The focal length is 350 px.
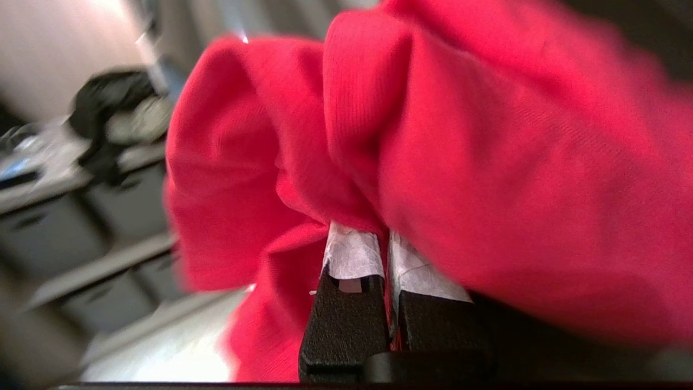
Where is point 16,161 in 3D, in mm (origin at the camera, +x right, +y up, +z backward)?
(-1065, 108, -1127)

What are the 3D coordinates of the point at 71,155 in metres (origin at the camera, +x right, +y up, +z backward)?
(-0.889, 0.129, -1.127)

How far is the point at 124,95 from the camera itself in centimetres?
105.3

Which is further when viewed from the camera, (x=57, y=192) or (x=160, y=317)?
(x=160, y=317)

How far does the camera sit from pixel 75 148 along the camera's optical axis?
1158mm

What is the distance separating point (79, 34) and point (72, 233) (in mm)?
727

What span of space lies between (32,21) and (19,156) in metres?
0.466

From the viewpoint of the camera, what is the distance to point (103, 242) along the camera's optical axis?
1373 mm

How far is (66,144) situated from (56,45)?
38.9 centimetres

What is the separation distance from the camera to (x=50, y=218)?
3.950 ft

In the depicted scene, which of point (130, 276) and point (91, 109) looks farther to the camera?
point (130, 276)

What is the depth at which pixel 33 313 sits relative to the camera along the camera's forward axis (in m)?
1.296

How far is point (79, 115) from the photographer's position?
3.483 ft

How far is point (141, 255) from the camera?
1.385 meters

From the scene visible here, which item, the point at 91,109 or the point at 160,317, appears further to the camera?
the point at 160,317

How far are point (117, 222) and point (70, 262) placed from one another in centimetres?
23.8

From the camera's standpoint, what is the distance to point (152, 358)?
1.527 m

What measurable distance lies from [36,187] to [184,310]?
32.98 inches

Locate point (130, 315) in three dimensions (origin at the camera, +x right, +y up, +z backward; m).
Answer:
(-0.976, -0.540, -1.574)

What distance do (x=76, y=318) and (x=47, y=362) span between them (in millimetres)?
177

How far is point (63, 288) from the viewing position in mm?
1275
